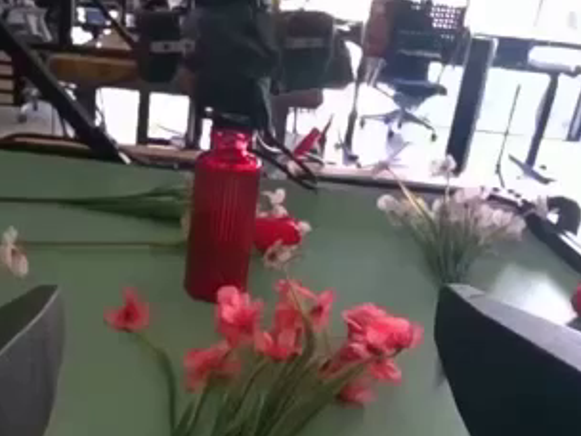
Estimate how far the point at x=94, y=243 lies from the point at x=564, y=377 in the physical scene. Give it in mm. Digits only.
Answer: 492
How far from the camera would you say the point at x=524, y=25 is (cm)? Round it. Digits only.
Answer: 440
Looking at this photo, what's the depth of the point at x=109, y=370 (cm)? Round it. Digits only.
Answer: 37
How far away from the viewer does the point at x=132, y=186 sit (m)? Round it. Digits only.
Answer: 0.67
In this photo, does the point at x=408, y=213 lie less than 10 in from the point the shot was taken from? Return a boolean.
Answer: false
